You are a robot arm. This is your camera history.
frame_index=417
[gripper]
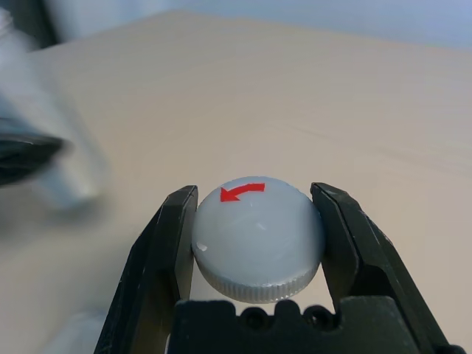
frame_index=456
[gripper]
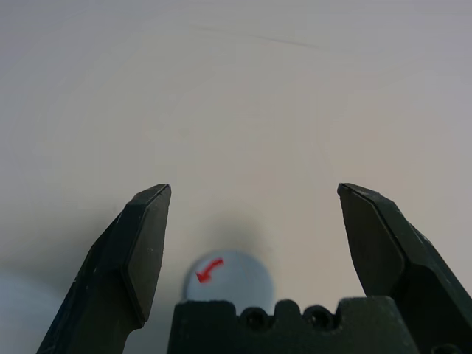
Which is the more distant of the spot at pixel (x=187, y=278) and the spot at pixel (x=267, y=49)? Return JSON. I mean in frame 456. {"estimate": "spot at pixel (x=267, y=49)"}
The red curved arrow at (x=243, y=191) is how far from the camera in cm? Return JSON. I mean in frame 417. {"estimate_cm": 11.5}
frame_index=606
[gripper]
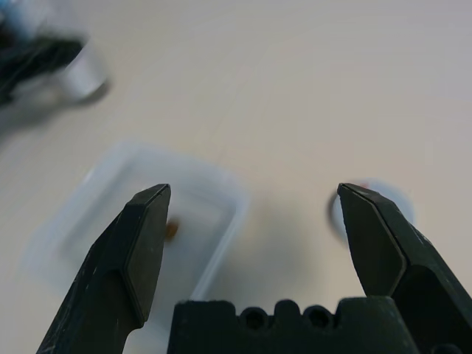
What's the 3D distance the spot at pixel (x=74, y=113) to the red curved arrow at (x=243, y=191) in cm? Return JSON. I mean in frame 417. {"estimate_cm": 47.9}
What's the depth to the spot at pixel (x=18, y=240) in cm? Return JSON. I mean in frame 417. {"estimate_cm": 28.5}
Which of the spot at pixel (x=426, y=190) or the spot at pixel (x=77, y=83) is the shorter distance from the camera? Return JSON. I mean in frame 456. {"estimate": "spot at pixel (x=426, y=190)"}
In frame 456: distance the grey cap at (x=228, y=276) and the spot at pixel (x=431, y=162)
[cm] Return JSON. {"estimate_cm": 19.6}
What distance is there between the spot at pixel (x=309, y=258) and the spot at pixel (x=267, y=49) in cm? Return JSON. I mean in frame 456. {"estimate_cm": 27.1}
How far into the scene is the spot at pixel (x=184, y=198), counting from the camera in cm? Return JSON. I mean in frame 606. {"estimate_cm": 22.5}
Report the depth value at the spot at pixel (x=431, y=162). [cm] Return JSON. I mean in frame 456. {"estimate_cm": 24.1}
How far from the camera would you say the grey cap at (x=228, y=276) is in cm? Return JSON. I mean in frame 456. {"estimate_cm": 16.6}
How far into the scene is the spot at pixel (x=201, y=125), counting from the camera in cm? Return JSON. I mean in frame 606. {"estimate_cm": 26.7}
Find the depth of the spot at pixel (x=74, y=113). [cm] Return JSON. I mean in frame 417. {"estimate_cm": 49.2}
